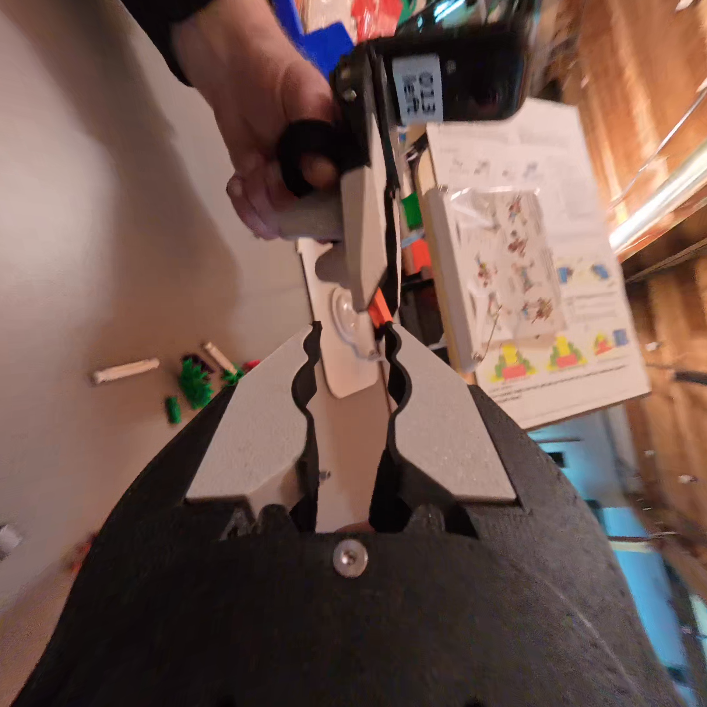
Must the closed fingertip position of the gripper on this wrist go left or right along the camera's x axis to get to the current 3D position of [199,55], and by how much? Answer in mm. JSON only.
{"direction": "left", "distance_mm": 99}

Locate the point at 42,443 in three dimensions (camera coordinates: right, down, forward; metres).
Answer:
(-0.148, 0.043, 0.141)

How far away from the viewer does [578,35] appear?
4.69 m

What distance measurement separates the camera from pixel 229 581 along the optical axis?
1.83 inches

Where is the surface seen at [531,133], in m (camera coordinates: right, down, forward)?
(0.248, -0.307, 0.414)

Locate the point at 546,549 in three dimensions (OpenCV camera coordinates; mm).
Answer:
(35, 36, 54)

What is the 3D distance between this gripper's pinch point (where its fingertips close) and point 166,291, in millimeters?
149

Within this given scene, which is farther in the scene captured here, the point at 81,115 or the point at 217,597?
the point at 81,115

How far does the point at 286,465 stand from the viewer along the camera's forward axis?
0.07m

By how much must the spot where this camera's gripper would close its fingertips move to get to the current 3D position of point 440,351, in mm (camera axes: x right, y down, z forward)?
(441, 5, 1353)

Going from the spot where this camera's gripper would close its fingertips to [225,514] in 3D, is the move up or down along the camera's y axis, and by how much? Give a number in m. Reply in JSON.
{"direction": "down", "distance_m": 0.047}

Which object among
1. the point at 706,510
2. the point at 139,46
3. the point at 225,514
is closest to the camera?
the point at 225,514

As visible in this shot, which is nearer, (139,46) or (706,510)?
(139,46)

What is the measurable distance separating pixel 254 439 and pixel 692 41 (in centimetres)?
567.8

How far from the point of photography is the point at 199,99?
0.28 meters

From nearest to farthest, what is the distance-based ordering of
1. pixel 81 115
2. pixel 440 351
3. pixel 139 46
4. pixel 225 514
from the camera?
pixel 225 514 → pixel 81 115 → pixel 139 46 → pixel 440 351

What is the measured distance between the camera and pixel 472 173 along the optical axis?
1.218 feet

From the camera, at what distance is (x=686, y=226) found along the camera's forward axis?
2736mm

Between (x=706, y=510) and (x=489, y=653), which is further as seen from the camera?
(x=706, y=510)

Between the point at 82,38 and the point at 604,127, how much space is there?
6.82 metres

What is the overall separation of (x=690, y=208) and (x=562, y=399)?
13.688ft

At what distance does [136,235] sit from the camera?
20.0cm

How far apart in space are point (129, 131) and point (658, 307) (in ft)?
21.00

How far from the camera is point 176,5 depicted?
17.8cm

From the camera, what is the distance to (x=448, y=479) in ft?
0.22

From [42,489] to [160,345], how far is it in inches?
3.69

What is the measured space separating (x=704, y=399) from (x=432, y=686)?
6.46 m
